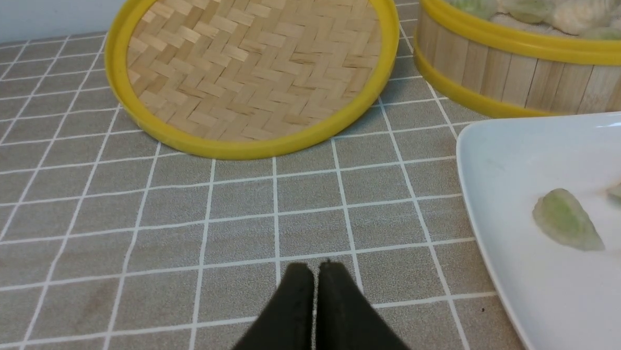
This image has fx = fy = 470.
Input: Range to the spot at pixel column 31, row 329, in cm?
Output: Depth: 26.7 centimetres.
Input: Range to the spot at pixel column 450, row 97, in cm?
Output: Depth: 40.7 centimetres.
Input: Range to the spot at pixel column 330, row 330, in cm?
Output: Depth: 8.6 centimetres.
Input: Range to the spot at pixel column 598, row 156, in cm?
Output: Depth: 33.2 centimetres.
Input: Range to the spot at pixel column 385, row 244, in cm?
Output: Depth: 29.6 centimetres.
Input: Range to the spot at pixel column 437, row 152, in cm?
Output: Depth: 35.8 centimetres.
